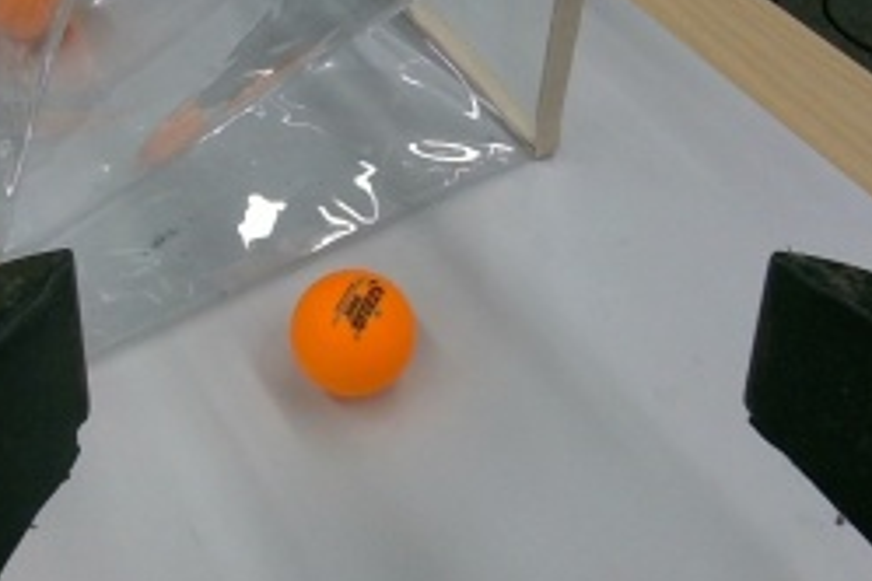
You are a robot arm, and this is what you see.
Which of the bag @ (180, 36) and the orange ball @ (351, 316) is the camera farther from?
bag

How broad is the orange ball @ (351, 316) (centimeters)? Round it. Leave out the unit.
4

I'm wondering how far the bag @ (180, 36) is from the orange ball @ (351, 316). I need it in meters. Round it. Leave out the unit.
0.19

